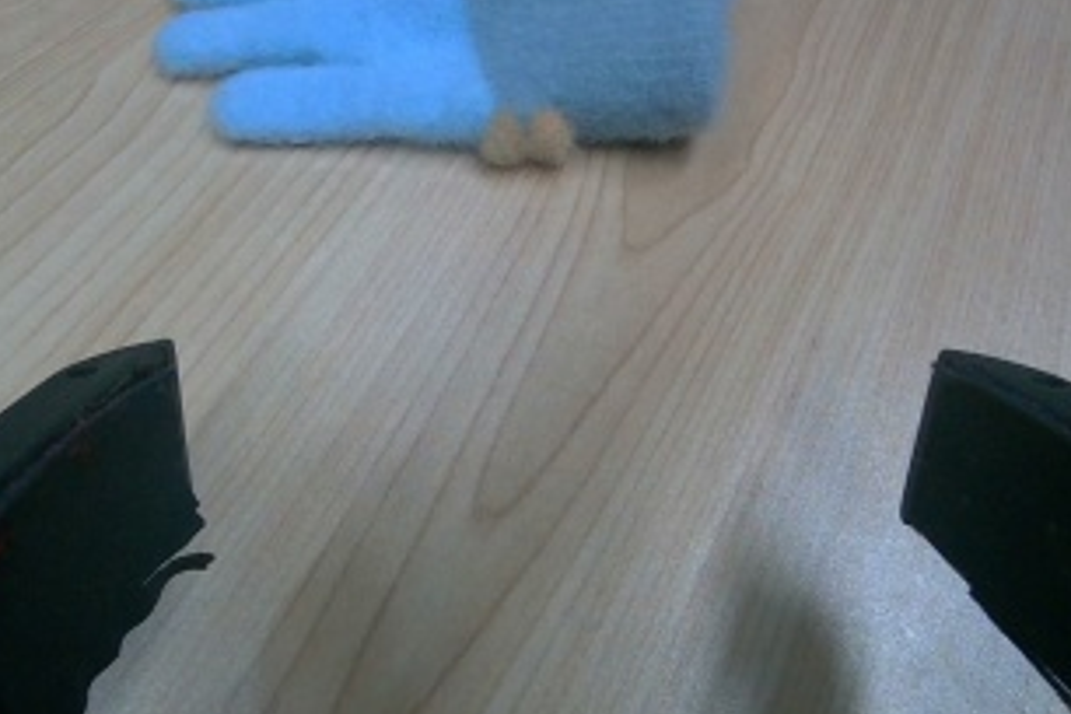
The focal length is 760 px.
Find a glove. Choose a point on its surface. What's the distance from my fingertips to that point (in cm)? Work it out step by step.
Where the fingertips would meet: at (540, 401), depth ≈ 11.4 cm
Glove: at (453, 36), depth ≈ 16.1 cm
Forward = object depth - fingertip depth = 16.1 - 11.4 = 4.7 cm
Right of the fingertips ≈ -1.4 cm
Down from the fingertips ≈ -7.4 cm
Straight-line distance = √(forward² + right² + down²) = √(4.7² + (-1.4)² + (-7.4)²) = 8.9 cm
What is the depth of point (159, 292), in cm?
14.3
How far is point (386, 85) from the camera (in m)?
0.158
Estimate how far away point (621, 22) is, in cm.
15.1
